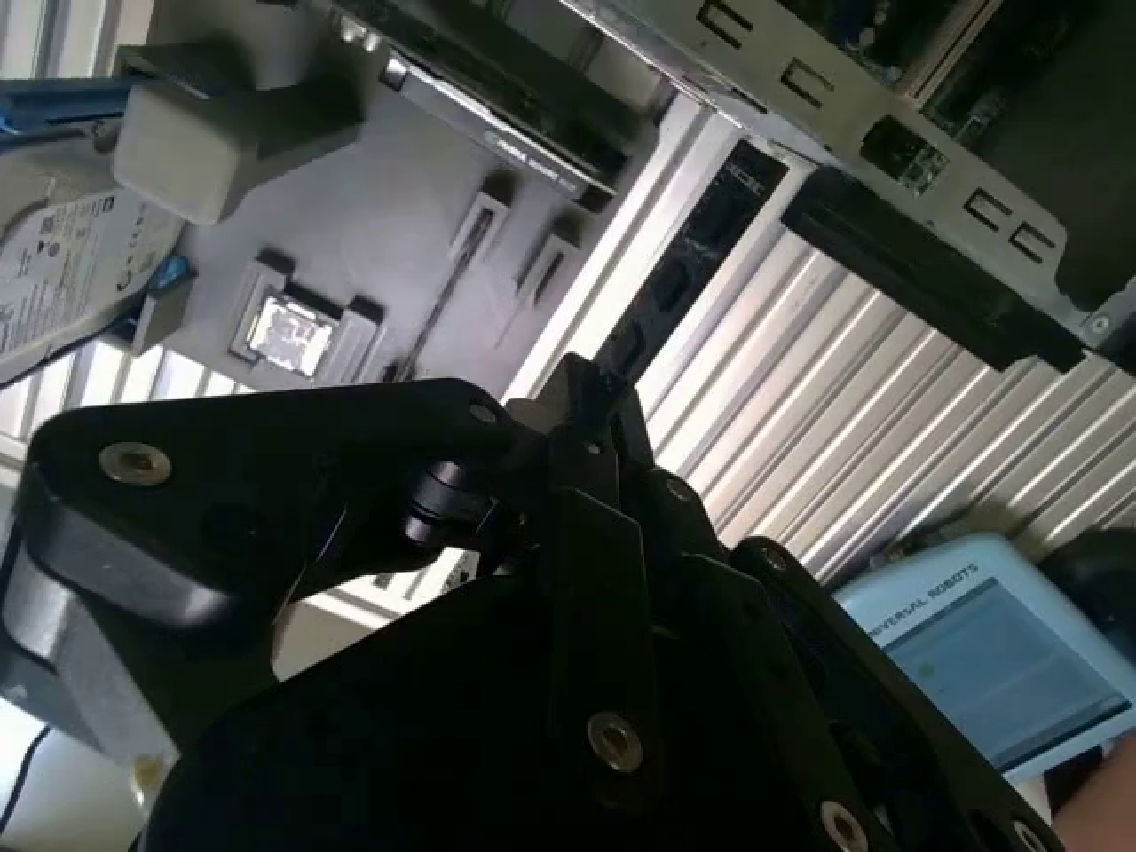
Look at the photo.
[request] Which border of the frame, left or right, lies nearest the silver hard drive?
1) left
2) right
[reply] 1
[request] If the silver hard drive swapped spots with whatever lies at the centre of the frame, would the silver hard drive head right or left?
1) left
2) right
[reply] 2
[request] If you extend the line from the pale blue teach pendant through the ram beyond the ram, does it keep heading left or right horizontally?
1) left
2) right
[reply] 1
[request] If the pale blue teach pendant were turned to face toward the ram, which way would it face in the image, right or left?
1) left
2) right
[reply] 1
[request] If the two objects were slid sideways until they lined up along the camera's line of sight, which would be blocked from view, the ram or the silver hard drive?
1) the ram
2) the silver hard drive
[reply] 2
